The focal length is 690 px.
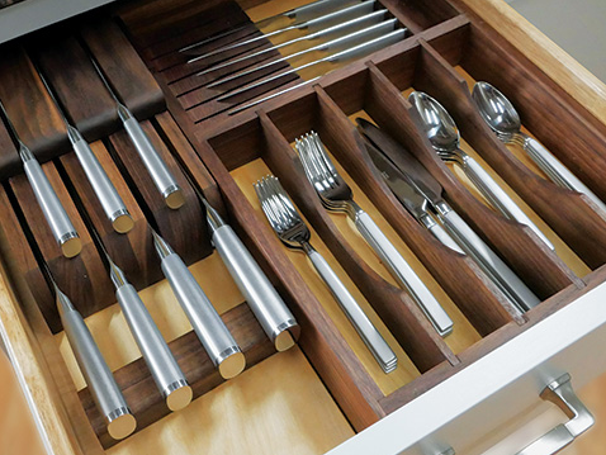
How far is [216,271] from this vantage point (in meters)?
0.73

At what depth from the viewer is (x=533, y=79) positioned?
757 millimetres

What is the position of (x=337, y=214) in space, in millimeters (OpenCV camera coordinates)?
(38, -14, 753)

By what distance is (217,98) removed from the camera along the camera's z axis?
2.65 feet

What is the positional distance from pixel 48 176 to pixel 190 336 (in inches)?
8.8

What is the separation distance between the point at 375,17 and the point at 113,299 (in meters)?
0.48

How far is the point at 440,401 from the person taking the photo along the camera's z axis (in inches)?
20.3

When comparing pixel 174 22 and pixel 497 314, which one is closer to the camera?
pixel 497 314

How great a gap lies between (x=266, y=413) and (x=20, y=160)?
35cm

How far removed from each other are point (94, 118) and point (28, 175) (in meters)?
0.09

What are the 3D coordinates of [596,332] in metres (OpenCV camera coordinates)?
(0.23, 0.08, 0.55)

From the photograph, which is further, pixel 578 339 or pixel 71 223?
pixel 71 223

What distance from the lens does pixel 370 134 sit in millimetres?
785

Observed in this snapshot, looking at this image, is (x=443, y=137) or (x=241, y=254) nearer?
(x=241, y=254)

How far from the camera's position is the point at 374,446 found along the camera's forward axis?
1.63 feet

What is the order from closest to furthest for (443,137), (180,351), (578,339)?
(578,339) < (180,351) < (443,137)

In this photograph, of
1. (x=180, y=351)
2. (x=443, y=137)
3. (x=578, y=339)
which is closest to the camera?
(x=578, y=339)

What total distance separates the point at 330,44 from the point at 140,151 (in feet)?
0.99

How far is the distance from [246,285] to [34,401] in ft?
0.68

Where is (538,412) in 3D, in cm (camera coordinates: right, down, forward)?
(24, 19, 72)

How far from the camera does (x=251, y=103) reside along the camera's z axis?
0.80 m

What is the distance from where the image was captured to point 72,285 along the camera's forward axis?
0.66 metres

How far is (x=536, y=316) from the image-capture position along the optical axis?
1.95 ft
